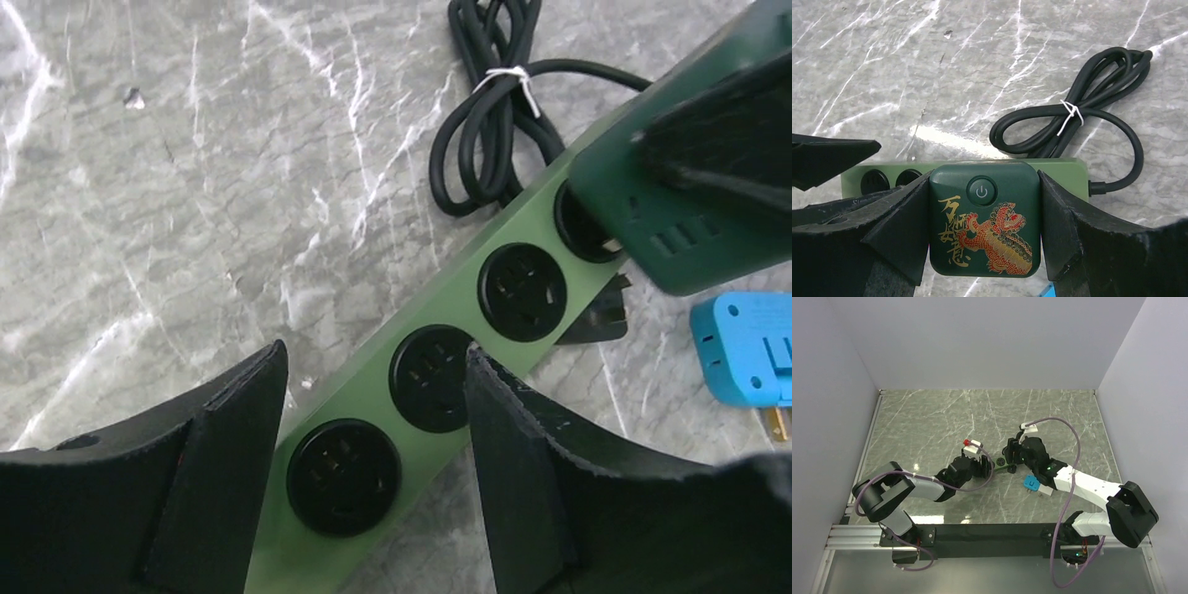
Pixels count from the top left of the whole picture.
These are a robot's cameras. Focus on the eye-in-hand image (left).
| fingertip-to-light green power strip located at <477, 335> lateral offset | 3.5 cm to the right |
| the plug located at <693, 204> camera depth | 12.8 cm |
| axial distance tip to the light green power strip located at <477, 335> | 1.9 cm |
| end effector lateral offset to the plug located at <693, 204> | 8.5 cm to the right |
